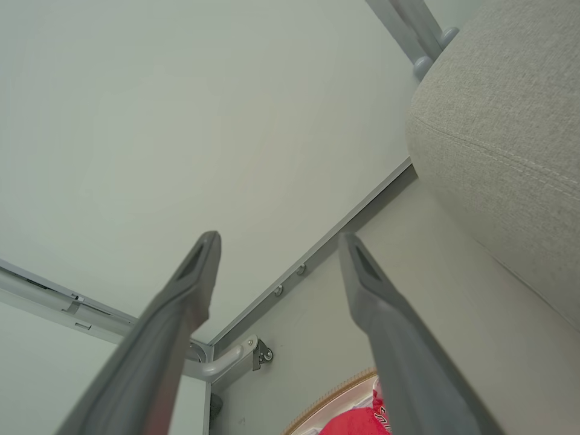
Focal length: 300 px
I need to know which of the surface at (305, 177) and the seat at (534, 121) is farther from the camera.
the surface at (305, 177)
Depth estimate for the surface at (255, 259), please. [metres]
0.806 m
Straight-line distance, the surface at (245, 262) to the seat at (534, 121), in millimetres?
682 mm
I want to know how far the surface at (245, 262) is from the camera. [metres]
0.804 m
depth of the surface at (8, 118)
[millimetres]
513 mm
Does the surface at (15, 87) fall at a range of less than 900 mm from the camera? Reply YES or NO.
YES
